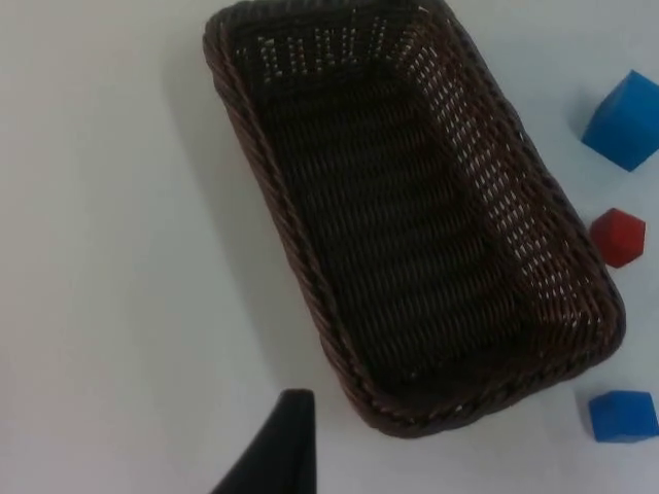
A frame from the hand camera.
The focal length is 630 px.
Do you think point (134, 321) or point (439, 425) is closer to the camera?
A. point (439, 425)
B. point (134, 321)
A
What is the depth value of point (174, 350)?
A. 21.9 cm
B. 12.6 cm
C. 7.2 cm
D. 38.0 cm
D
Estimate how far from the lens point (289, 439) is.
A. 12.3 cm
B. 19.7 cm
A
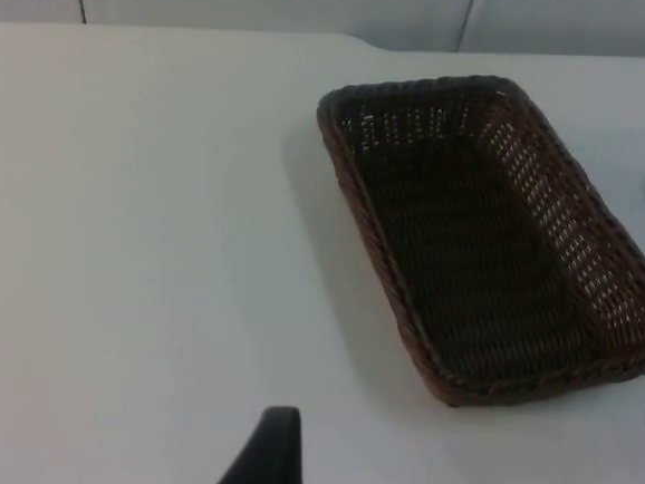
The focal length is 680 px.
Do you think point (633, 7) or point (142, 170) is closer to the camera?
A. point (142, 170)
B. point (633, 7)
A
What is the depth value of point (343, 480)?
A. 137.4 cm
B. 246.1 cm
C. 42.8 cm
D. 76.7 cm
C
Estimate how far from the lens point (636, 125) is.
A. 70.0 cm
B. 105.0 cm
A
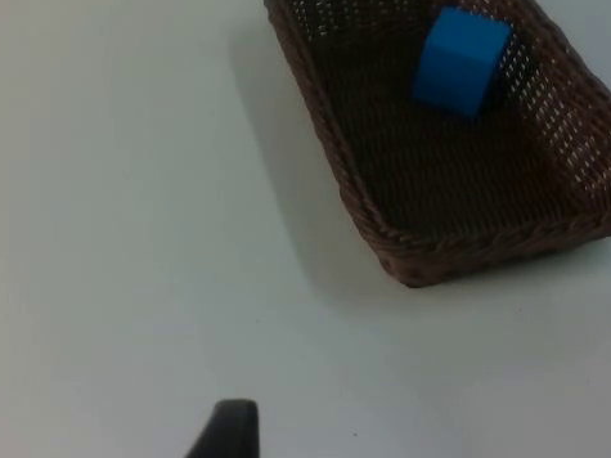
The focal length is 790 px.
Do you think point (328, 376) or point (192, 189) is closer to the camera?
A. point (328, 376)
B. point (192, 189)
A
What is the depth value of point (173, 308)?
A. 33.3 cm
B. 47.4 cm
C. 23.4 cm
B
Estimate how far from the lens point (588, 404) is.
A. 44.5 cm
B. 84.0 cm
A
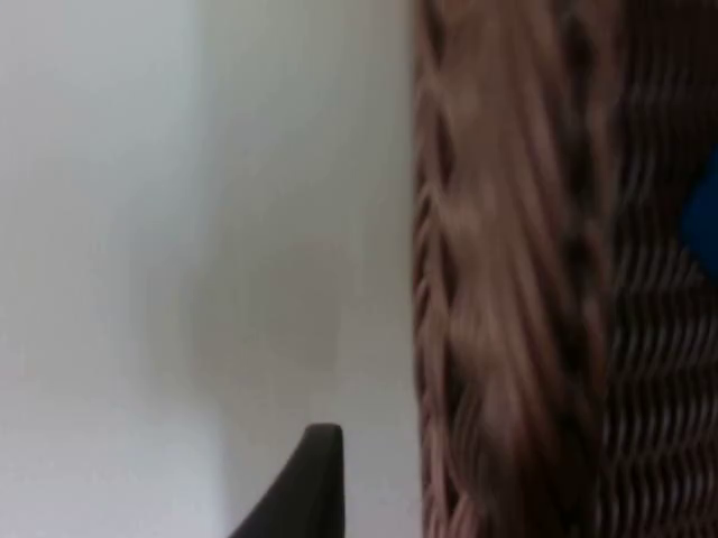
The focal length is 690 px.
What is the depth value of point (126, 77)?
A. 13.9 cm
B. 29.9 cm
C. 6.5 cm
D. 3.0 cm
A
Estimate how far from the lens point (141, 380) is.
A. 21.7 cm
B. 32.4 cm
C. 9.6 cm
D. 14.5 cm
D
